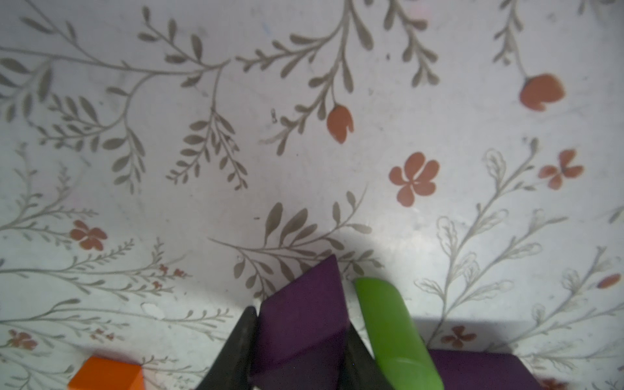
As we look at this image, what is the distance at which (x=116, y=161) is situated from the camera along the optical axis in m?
0.08

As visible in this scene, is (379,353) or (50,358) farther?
(50,358)

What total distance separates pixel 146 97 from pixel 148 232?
0.05 metres

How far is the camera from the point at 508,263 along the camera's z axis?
84mm

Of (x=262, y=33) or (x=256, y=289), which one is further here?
(x=256, y=289)

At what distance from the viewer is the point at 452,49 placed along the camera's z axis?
60mm

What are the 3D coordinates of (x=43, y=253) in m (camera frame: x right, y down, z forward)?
(-0.112, 0.025, 0.096)

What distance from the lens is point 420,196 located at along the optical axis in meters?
0.08

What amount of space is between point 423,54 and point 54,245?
0.16 meters

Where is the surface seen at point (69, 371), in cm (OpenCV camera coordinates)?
(-13.3, 9.8, 12.7)

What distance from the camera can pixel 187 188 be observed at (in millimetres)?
81

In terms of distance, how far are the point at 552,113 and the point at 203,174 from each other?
11.1 cm

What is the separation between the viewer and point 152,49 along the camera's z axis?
6.5 centimetres

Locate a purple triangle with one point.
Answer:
(303, 296)

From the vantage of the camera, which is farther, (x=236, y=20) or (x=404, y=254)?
(x=404, y=254)

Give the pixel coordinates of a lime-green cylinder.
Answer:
(394, 330)

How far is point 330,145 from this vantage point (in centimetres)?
7.2

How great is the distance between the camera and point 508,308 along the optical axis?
9.2cm

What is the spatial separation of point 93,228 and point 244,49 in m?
0.09
